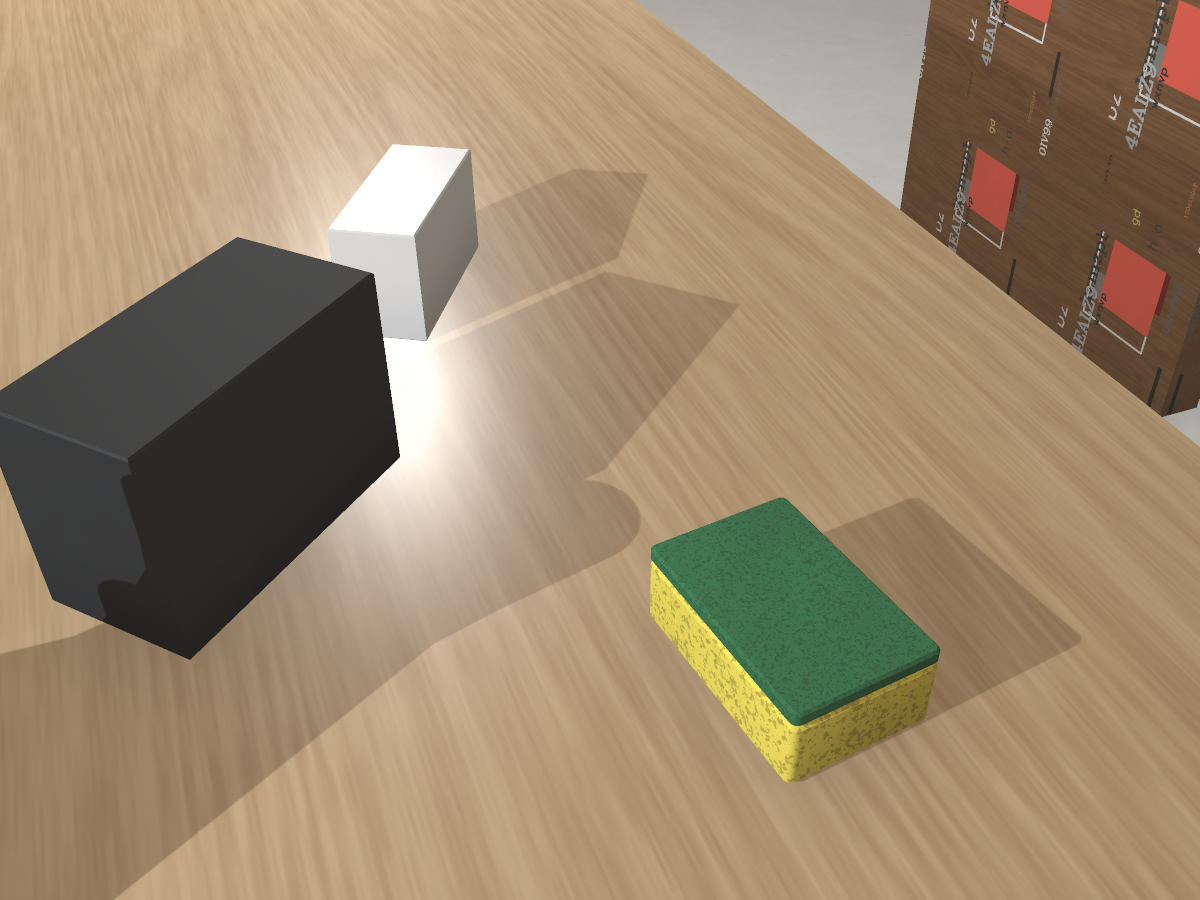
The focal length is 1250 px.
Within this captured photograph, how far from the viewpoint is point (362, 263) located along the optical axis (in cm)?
58.3

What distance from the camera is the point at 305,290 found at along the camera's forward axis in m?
0.466

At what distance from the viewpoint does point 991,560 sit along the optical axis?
47.6cm

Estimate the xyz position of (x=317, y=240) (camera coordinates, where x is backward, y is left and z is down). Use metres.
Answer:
(-0.687, 0.156, -0.115)

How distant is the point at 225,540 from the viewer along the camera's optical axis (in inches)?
17.32

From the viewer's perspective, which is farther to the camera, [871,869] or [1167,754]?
[1167,754]

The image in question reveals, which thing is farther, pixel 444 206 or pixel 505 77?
pixel 505 77

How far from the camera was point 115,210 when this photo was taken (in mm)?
719

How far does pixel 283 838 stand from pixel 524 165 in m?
0.479

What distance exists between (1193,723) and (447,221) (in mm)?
396

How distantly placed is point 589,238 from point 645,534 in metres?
0.245

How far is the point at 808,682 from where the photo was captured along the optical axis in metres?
0.384

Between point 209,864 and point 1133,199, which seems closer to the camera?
point 209,864

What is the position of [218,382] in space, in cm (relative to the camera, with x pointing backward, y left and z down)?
(-41.9, 12.8, -2.3)

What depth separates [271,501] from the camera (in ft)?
1.502

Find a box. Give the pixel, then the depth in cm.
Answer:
[411,234], 57.0 cm

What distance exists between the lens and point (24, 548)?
49.0 centimetres

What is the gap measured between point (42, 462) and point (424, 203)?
24.2 cm
